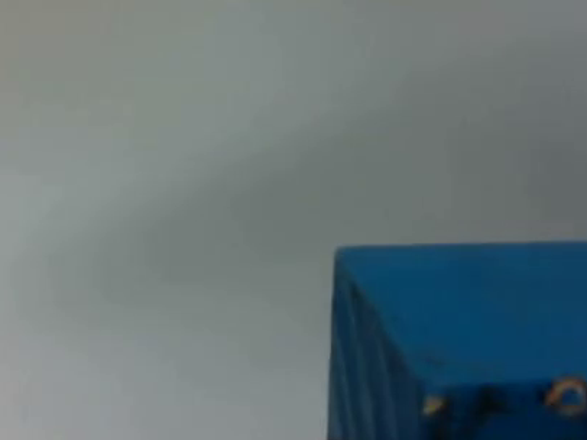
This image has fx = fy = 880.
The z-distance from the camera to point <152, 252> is 19.3 cm.
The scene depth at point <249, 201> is 19.6 cm.
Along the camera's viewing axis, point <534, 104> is 20.8 cm out.
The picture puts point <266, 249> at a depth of 19.9 cm.
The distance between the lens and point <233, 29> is 18.6 cm.
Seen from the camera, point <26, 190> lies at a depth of 18.2 cm.
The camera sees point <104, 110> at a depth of 18.3 cm.
